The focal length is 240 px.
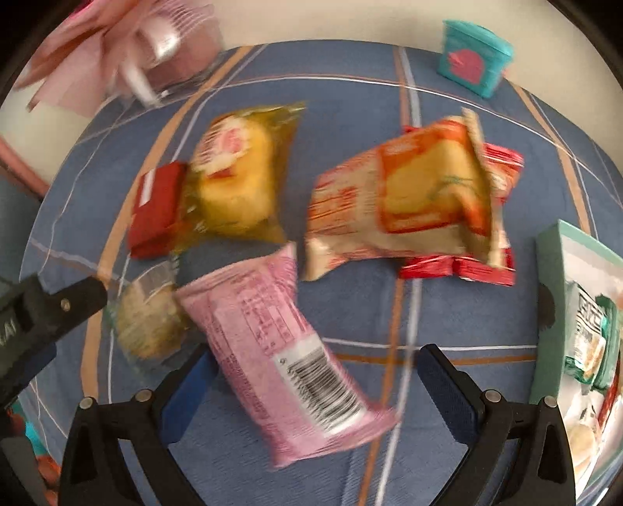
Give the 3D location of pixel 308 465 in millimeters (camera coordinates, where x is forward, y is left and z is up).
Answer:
(92, 4, -96)

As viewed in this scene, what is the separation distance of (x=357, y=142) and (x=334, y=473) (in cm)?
19.5

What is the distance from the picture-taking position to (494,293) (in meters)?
0.107

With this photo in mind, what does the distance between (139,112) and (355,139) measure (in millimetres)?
309

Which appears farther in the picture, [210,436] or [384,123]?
[384,123]

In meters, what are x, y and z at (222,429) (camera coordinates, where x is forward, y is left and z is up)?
(0.100, 0.049, -0.081)

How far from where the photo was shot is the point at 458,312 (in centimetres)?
10.7

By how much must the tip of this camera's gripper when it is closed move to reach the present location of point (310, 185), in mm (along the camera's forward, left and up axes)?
(5, 4, 88)

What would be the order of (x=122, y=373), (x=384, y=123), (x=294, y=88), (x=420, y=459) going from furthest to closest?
(x=294, y=88)
(x=384, y=123)
(x=122, y=373)
(x=420, y=459)

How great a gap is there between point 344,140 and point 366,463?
0.190 metres

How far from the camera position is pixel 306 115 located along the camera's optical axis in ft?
0.498

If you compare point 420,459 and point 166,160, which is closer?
point 420,459

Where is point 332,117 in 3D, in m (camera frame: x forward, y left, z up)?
(0.149, -0.012, 0.115)

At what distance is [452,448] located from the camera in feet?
0.283

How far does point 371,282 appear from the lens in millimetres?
116

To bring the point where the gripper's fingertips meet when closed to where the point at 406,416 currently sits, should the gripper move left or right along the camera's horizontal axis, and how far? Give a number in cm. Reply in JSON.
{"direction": "right", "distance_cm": 4.3}

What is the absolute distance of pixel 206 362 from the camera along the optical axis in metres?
0.088

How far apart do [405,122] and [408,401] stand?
0.181 meters

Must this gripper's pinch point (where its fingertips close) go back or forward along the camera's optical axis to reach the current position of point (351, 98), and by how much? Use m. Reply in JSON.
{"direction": "forward", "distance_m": 0.026}

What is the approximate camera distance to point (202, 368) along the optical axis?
0.085 m

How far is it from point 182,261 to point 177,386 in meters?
0.084

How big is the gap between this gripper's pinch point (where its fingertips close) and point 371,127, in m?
0.146

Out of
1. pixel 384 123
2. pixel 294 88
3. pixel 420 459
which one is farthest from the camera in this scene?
pixel 294 88

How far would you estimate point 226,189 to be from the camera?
0.108 metres

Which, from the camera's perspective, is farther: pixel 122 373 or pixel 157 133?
pixel 157 133

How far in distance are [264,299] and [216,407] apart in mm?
72

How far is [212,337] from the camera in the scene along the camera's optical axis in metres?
0.083
